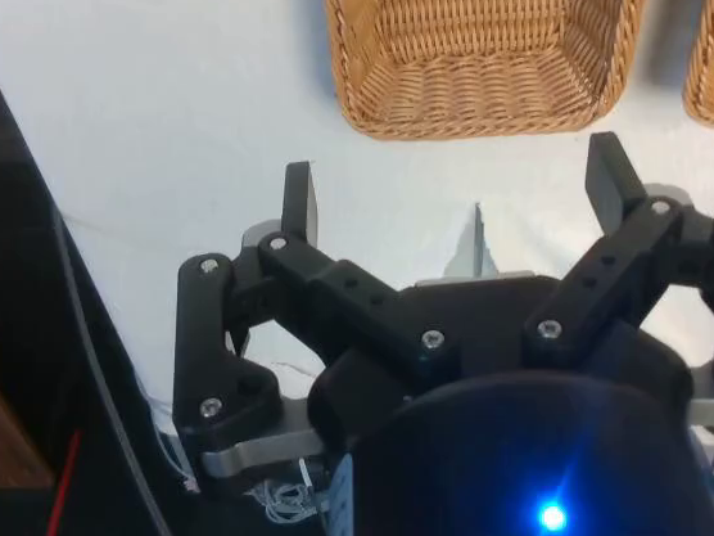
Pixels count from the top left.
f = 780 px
What's the distance from my viewpoint to the basket at pixel (480, 41) in cm? Answer in a sentence. Answer "n/a" if you can't see it.
I'd say 57.2 cm.
Estimate how far pixel (487, 22) lies from pixel (121, 100) in the physical scene. (Unit: cm) Tell me briefly.
Close to 29.1 cm.
Is it pixel (251, 28) or pixel (22, 162) that's farther from the camera? Answer in a sentence.
That would be pixel (22, 162).
